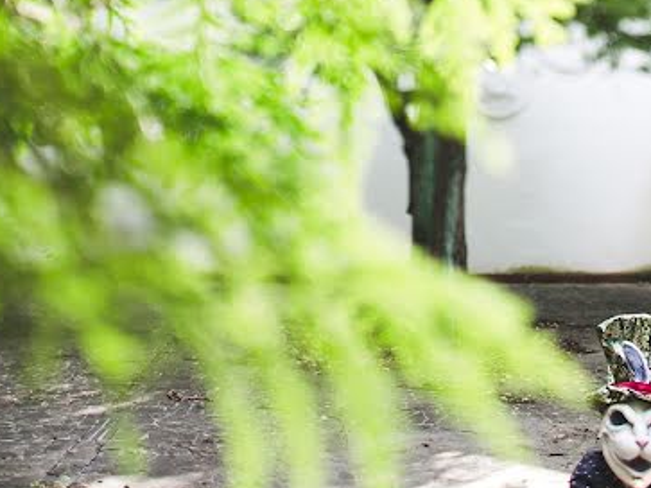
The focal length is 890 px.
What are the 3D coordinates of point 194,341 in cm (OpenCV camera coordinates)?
(-17, 13, 121)

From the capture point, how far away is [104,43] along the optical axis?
2.03 metres

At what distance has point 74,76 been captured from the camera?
1439 mm

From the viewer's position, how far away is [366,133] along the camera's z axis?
81.5 inches

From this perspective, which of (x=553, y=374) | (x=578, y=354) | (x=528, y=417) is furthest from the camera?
(x=578, y=354)

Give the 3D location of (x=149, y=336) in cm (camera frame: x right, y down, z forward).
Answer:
(-23, 12, 124)

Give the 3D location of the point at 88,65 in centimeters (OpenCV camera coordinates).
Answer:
(-44, -34, 168)

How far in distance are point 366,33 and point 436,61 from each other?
225 millimetres

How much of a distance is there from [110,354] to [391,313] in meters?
0.38

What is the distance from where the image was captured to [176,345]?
1335 mm

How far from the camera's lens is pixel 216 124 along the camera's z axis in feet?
5.13

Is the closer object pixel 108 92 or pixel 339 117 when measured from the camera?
pixel 108 92

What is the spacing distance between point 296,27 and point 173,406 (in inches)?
189

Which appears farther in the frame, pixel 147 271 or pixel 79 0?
pixel 79 0

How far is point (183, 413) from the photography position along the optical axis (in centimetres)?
652

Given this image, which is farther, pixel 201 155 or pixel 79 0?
pixel 79 0

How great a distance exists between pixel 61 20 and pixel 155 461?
398 cm

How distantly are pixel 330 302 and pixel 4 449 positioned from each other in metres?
5.15

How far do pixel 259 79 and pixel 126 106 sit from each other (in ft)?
2.44

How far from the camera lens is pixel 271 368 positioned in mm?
1233

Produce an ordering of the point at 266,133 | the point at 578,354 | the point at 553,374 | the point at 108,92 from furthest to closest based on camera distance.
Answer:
the point at 578,354 → the point at 266,133 → the point at 108,92 → the point at 553,374

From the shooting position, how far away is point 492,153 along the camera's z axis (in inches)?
74.7

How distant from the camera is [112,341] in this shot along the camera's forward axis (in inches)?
46.2
